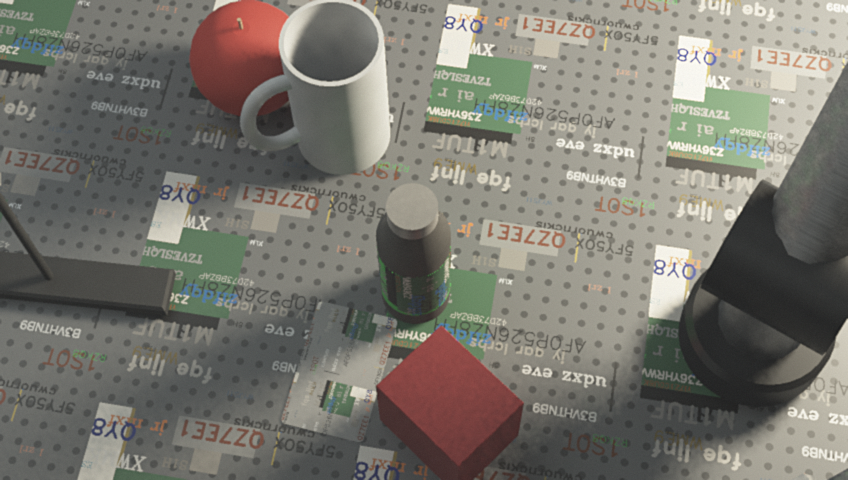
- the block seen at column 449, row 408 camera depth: 78.2 centimeters.
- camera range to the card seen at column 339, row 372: 86.1 centimeters.
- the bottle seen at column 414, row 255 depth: 78.9 centimeters.
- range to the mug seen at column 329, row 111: 84.7 centimeters.
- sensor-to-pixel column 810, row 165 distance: 71.0 centimeters.
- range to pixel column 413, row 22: 97.7 centimeters.
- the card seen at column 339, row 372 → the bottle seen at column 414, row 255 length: 11.5 centimeters.
